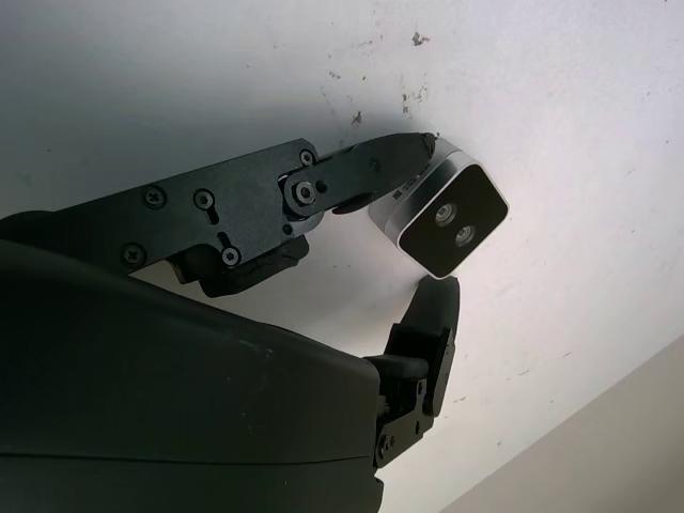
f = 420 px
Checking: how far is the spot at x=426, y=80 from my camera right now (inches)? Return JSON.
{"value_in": 5.3}
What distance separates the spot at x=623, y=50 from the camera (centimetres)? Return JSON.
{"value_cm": 16.1}
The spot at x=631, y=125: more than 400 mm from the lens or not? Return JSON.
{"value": false}
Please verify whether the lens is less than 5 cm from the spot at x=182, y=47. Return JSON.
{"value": false}
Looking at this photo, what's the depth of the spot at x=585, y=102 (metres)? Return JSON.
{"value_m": 0.167}
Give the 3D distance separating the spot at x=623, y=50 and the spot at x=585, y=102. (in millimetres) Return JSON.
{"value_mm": 22}
